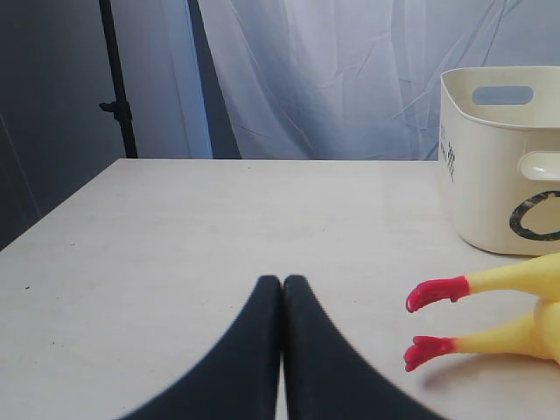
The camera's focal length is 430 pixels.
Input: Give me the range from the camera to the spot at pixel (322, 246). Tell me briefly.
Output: Somewhere near 19.3 in.
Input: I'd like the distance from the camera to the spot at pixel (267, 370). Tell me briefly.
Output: About 2.9 in.
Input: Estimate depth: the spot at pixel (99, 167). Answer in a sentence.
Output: It's about 50.4 in away.
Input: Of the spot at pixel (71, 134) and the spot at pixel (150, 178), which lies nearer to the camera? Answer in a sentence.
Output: The spot at pixel (150, 178) sits closer.
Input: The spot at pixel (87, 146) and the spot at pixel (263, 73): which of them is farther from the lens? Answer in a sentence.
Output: It's the spot at pixel (87, 146).
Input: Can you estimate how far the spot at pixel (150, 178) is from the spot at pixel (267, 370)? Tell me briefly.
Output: 25.6 in
